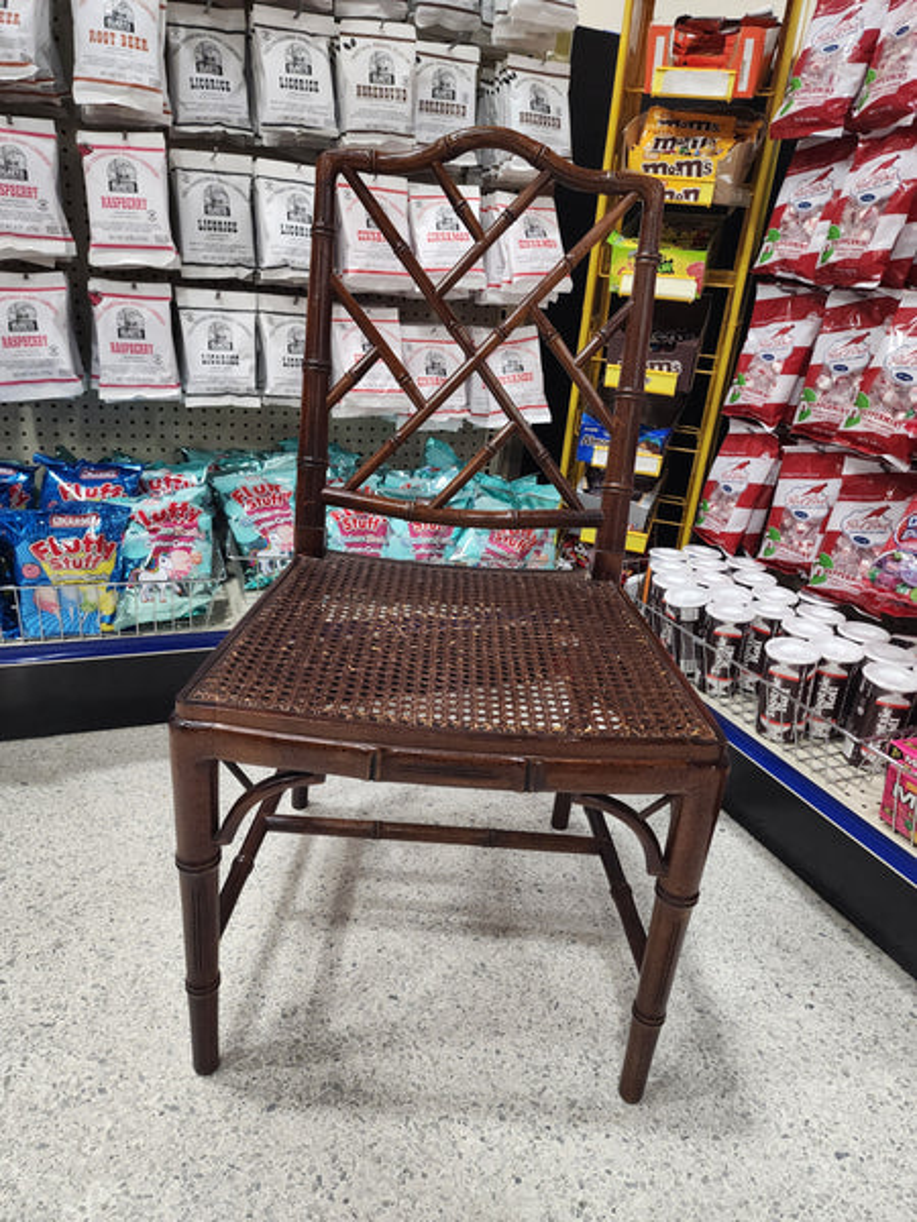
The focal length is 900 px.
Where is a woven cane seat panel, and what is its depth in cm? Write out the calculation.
Pixel: (449, 656)
Opposite edges: (229, 640), (677, 677)
Size in pixels = √((677 − 229)² + (677 − 640)²) = 450 px
Actual size ≈ 38.4 cm
Distance from the camera = focal length × actual size ÷ size in pixels = 900 × 38.4 ÷ 450 = 76.8 cm
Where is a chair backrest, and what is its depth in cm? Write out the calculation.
Pixel: (475, 347)
Opposite edges: (463, 522), (492, 127)
Size in pixels = √((492 − 463)² + (522 − 127)²) = 396 px
Actual size ≈ 40.2 cm
Distance from the camera = focal length × actual size ÷ size in pixels = 900 × 40.2 ÷ 396 = 91.4 cm
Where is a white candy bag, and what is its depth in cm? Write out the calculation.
Pixel: (127, 200)
Opposite edges: (115, 133), (139, 265)
Size in pixels = √((139 − 115)² + (265 − 133)²) = 134 px
Actual size ≈ 18.2 cm
Distance from the camera = focal length × actual size ÷ size in pixels = 900 × 18.2 ÷ 134 = 122.2 cm
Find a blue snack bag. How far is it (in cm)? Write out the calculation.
Pixel: (168, 559)
Opposite edges: (149, 622), (188, 489)
Size in pixels = √((188 − 149)² + (622 − 489)²) = 139 px
Actual size ≈ 19.8 cm
Distance from the camera = focal length × actual size ÷ size in pixels = 900 × 19.8 ÷ 139 = 128.2 cm
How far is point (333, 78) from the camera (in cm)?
128.5
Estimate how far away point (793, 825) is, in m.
1.116
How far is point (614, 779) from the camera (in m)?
0.685
